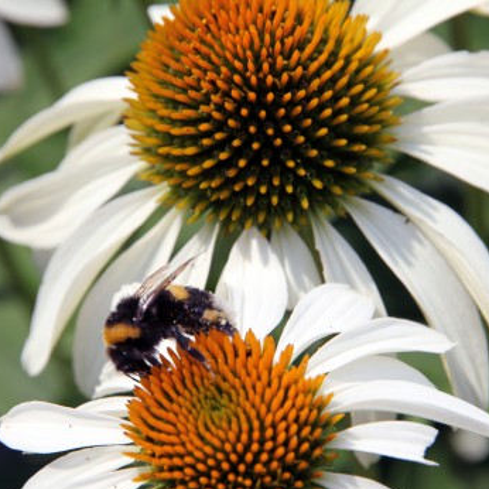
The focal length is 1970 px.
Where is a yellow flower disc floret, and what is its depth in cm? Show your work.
Pixel: (229, 430)
Edges: (130, 416), (331, 438)
Size in the image = sqrt((331 - 130)**2 + (438 - 416)**2) = 202 px
Physical size ~ 2.5 cm
Depth = focal length * physical size / size in the image = 1970 * 2.5 / 202 = 24.4 cm
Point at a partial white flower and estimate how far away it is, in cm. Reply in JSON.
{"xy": [239, 452], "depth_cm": 24.6}
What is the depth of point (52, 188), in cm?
29.1
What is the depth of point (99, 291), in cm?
28.6
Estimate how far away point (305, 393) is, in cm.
24.9
